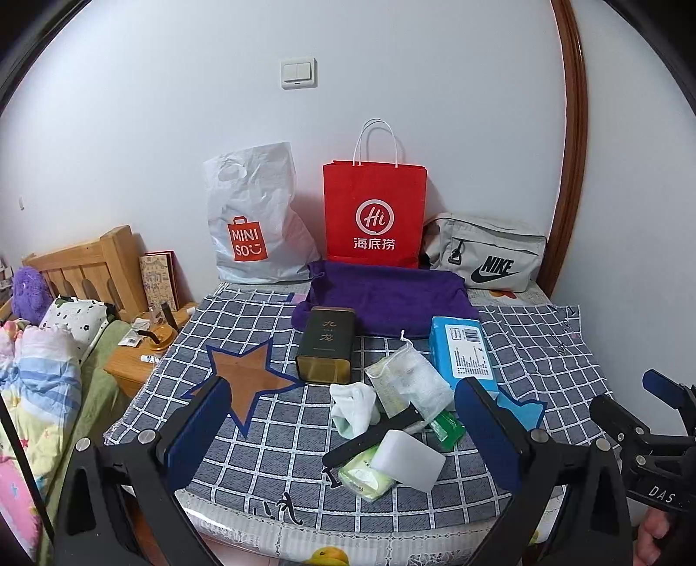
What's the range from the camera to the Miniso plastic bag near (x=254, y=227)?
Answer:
20.2 inches
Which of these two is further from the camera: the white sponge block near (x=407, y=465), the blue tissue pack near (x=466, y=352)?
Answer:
the blue tissue pack
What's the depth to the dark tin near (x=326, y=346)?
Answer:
14.9 inches
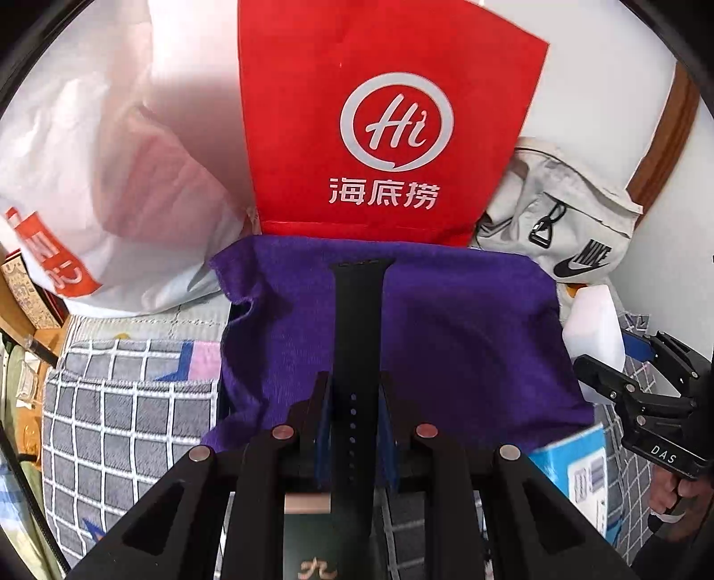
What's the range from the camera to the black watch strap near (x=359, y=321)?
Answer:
4.6 inches
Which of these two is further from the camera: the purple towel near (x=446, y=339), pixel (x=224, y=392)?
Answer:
the purple towel near (x=446, y=339)
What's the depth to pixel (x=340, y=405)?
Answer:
4.3 inches
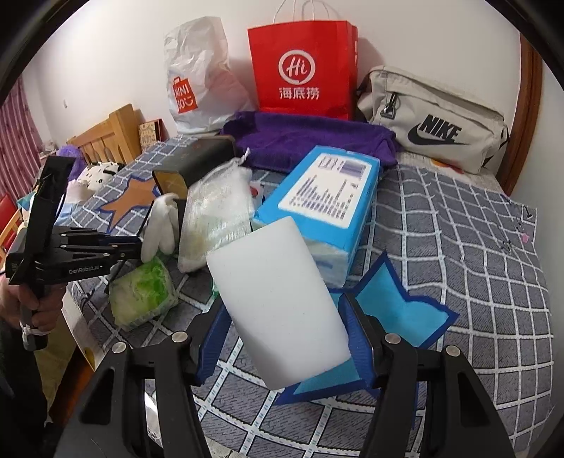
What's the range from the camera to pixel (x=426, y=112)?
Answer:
12.2 inches
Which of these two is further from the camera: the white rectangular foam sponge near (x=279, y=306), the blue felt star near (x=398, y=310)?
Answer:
the blue felt star
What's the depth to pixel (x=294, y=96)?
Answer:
16.5 inches
